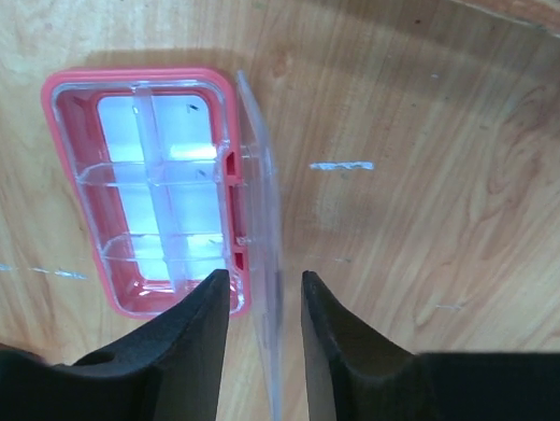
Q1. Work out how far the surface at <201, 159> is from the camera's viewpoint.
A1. 0.168 m.

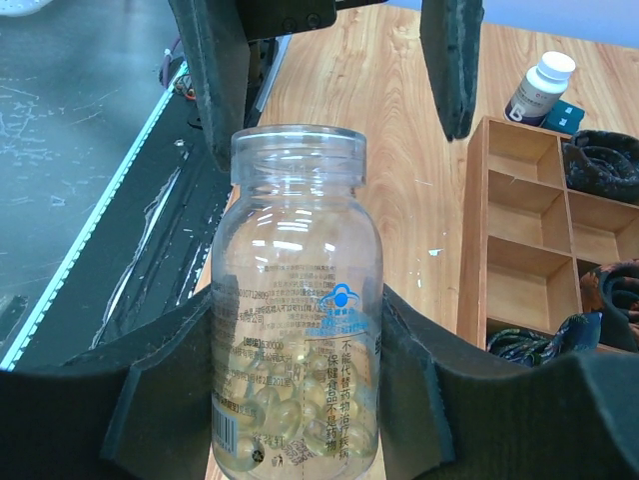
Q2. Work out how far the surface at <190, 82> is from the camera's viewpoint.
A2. 0.508 m.

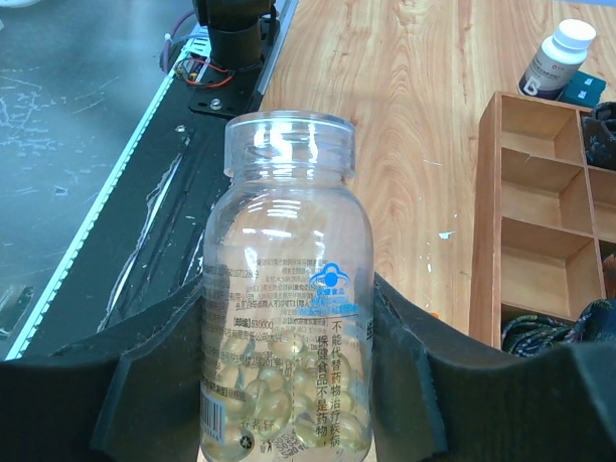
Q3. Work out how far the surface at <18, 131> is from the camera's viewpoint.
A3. 0.436 m.

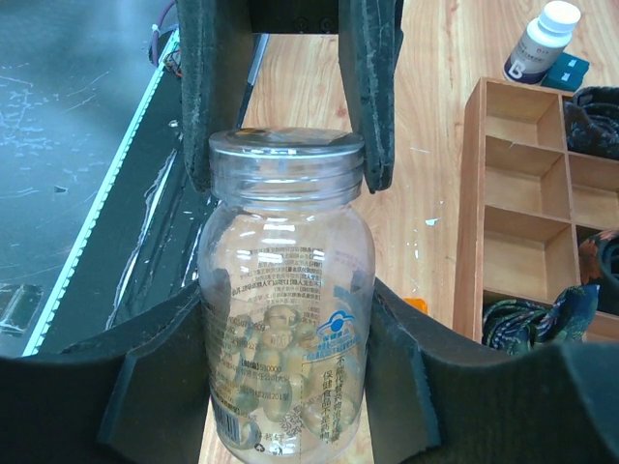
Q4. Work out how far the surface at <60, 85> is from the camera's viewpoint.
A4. 0.460 m.

